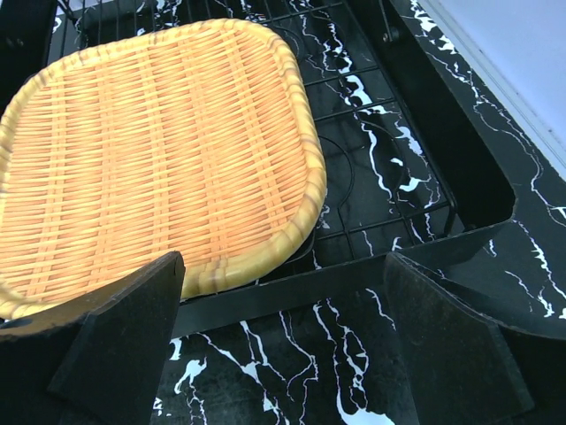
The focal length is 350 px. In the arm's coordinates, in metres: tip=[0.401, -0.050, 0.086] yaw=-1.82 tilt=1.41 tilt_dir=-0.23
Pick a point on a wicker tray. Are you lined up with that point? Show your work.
Wicker tray: at (150, 145)
Spot straight below the gripper: (285, 270)
Error right in the image: about -0.086 m
Error up in the image: about 0.093 m
Image right, in the arm's axes = (cos(yaw), sin(yaw)) = (cos(-1.82), sin(-1.82)) = (-0.247, -0.969)
Image up, in the arm's axes = (-sin(yaw), cos(yaw)) = (0.969, -0.247)
Move = error right * image right + error up * image up = -0.086 * (-0.247, -0.969) + 0.093 * (0.969, -0.247) = (0.111, 0.060) m
Target = tip + move = (0.401, -0.050) + (0.111, 0.060) = (0.512, 0.010) m
Length of the move = sqrt(0.111^2 + 0.060^2) = 0.126 m
Lined up (within 0.02 m)? 0.126 >= 0.02, so no
